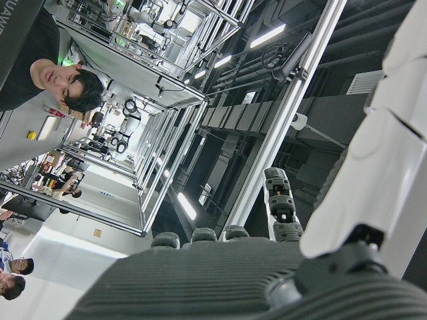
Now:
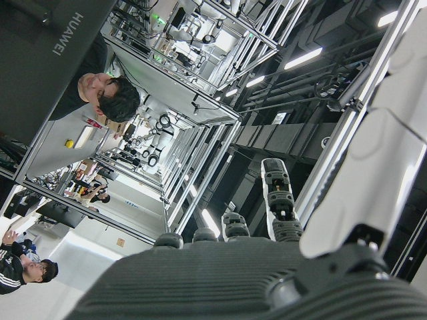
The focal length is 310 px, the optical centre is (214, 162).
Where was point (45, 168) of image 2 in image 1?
[7, 162]
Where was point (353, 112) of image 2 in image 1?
[299, 81]
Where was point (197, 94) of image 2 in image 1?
[160, 76]
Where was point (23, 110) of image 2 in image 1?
out of view
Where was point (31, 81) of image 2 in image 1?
out of view
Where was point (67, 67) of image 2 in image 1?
[7, 50]
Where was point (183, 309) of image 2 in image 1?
on the gripper
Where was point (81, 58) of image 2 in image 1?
[22, 39]
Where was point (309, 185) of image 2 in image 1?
[261, 154]
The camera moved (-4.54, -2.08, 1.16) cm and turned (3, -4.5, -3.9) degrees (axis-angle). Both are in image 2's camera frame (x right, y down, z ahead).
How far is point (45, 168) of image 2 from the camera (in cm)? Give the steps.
Match in image 1: (7, 162)
Lens distortion: small
With the camera's turn undone = (7, 162) rotated by (-3, 4.5, 3.9) degrees = (40, 165)
Shift in x = 40 - 45 = -5 px, too small to triangulate
Depth ≈ 247.5 cm
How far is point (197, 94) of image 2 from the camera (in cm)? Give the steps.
Match in image 1: (160, 76)
Lens distortion: small
With the camera's turn undone = (160, 76) rotated by (-3, 4.5, 3.9) degrees = (191, 91)
Shift in x = 191 - 197 = -6 px, too small to triangulate
Depth ≈ 235.1 cm
